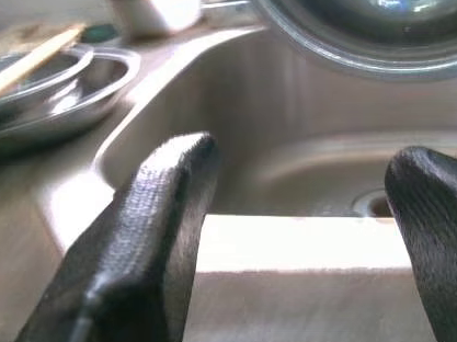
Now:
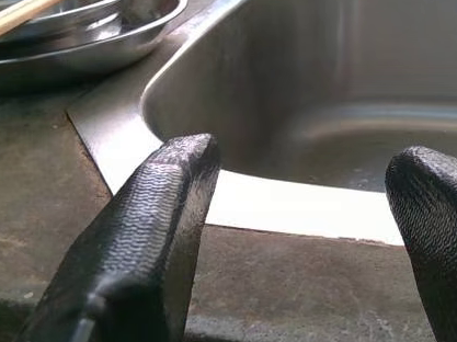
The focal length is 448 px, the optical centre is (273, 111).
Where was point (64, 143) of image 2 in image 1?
[22, 209]
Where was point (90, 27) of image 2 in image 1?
[50, 100]
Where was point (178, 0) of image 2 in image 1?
[127, 67]
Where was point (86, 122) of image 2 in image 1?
[42, 188]
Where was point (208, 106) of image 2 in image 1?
hidden
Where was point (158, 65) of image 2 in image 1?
[114, 125]
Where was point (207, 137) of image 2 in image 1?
on the gripper
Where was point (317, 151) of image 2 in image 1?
[279, 189]
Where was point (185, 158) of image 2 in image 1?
on the gripper
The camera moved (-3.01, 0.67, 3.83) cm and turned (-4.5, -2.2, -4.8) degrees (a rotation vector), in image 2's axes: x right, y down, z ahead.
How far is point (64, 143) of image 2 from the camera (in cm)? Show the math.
Same point in image 1: (22, 209)
Lens distortion: small
With the camera's turn undone = (22, 209) rotated by (4.5, 2.2, 4.8) degrees = (41, 151)
Disparity in x = 41 - 64 = -23 px
Pixels from centre = 41 - 273 = -232 px
Depth = (focal length * move right - pixels from centre * move ahead) / disparity = (448 * (-3.01) - (-232) * 3.83) / (-23) = (-1348.48 - (-888.56)) / (-23) = -459.92 / (-23) = 20.0 cm
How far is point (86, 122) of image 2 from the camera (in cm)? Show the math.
Same point in image 1: (42, 188)
Lens distortion: small
With the camera's turn undone = (42, 188) rotated by (4.5, 2.2, 4.8) degrees = (61, 133)
Disparity in x = 61 - 86 = -25 px
Pixels from centre = 61 - 273 = -212 px
Depth = (focal length * move right - pixels from centre * move ahead) / disparity = (448 * (-3.01) - (-212) * 3.83) / (-25) = (-1348.48 - (-811.96)) / (-25) = -536.52 / (-25) = 21.5 cm
